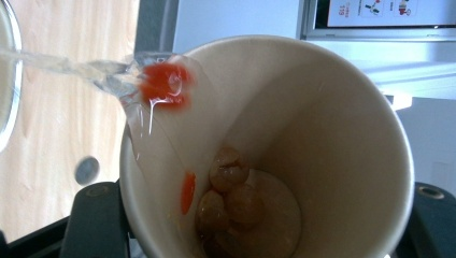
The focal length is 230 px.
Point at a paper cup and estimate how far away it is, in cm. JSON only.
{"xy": [287, 104], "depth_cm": 10.6}
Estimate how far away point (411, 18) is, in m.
1.191
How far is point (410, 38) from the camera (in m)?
1.185
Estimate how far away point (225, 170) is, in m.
0.128
